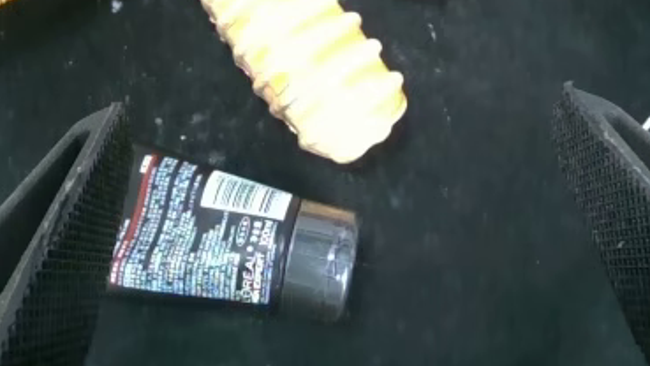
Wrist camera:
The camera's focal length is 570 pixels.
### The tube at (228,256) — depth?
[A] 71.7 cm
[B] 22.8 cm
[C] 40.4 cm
B

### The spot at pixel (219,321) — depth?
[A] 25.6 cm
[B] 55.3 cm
A

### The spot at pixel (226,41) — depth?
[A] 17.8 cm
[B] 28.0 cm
B

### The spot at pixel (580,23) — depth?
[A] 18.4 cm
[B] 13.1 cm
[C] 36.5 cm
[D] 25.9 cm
C

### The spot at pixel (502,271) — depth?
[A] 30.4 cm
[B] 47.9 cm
A

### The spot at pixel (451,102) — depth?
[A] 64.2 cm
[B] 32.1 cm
B

